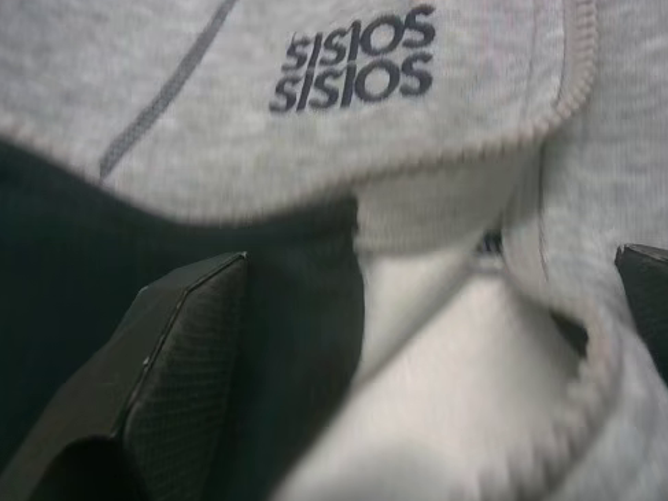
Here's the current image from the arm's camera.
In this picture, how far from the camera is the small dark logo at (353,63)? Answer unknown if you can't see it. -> I'd say 4.9 in.
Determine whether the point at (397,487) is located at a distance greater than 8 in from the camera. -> no
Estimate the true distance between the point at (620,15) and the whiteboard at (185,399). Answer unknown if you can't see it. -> unknown
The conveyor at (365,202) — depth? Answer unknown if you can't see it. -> unknown
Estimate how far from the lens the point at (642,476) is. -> Around 2.5 in.
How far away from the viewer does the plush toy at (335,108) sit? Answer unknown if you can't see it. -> unknown
